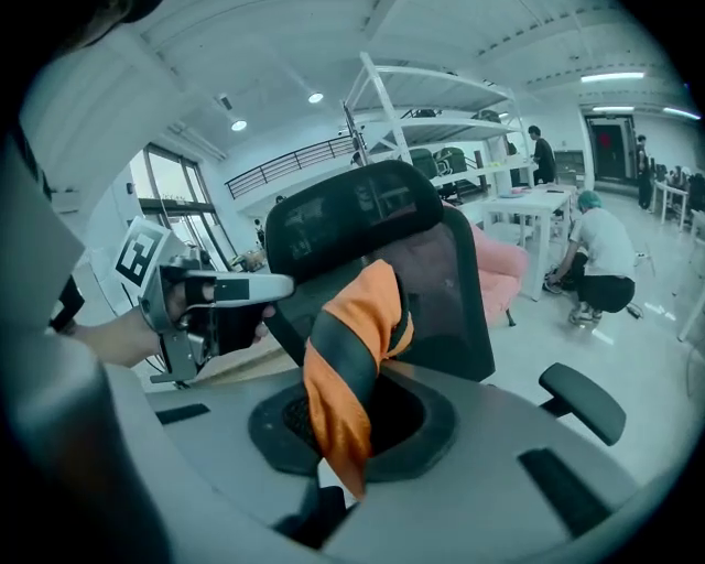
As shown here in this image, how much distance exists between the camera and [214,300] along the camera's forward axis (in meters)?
0.128

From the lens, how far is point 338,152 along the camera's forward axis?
645.8 cm

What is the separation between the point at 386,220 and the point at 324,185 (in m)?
0.145

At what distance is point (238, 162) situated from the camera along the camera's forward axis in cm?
541.5

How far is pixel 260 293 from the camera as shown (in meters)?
0.150

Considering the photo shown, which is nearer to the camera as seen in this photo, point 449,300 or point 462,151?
point 449,300

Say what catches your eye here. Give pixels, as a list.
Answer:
- crouching person (600,259)
- orange cloth (336,403)

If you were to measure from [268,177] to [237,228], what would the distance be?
255.7 cm

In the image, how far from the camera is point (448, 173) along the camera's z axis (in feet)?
3.773

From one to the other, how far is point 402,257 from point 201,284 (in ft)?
1.217

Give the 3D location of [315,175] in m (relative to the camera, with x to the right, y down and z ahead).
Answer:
(-1.793, -4.427, 6.567)

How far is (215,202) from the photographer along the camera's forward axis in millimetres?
4908

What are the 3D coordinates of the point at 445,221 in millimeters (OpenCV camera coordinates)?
(211, -128, 356)

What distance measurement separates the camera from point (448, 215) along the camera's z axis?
0.349 meters

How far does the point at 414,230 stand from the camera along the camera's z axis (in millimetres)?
354

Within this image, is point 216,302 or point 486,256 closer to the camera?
point 216,302

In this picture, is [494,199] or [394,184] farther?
[494,199]

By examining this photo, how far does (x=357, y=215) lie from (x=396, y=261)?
0.466 feet
